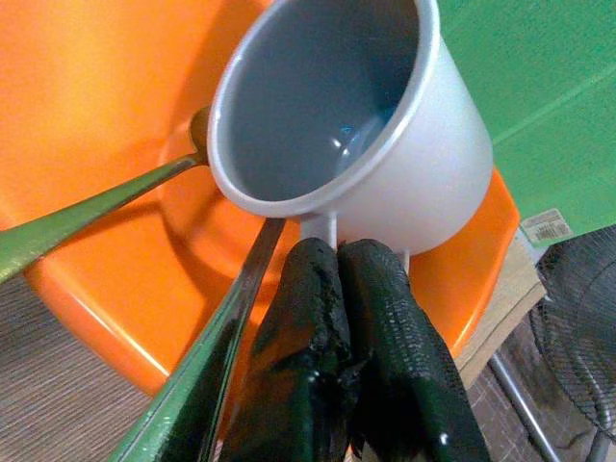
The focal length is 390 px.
Of point (x=578, y=121) and point (x=459, y=160), which has the smaller depth?

point (x=459, y=160)

Point (x=131, y=441) is how far from the camera? Give it in m.

about 0.070 m

Estimate how far point (x=131, y=441) lies from point (x=459, y=160) in the physical scene. Give it in m.

about 0.104 m

Distance of point (x=348, y=357) from the lens? Give it in m.

about 0.060 m

Based on this photo, what's the distance between point (x=348, y=357) and point (x=366, y=192)? Give it in m.

about 0.044 m

